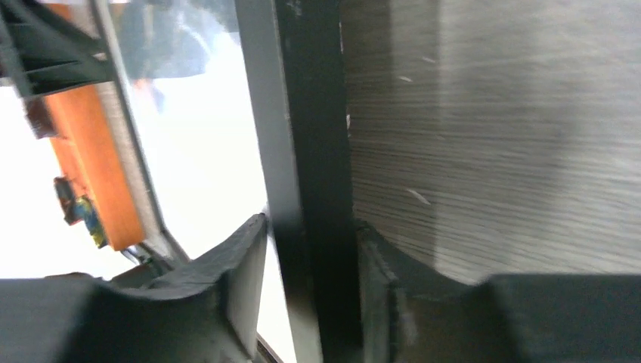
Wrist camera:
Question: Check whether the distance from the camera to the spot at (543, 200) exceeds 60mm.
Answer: Yes

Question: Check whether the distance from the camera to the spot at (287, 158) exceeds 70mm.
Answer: Yes

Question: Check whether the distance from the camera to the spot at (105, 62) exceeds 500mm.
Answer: No

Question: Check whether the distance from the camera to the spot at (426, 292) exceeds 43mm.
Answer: Yes

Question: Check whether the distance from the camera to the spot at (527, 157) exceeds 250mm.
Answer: No

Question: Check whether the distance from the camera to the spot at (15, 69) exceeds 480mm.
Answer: No

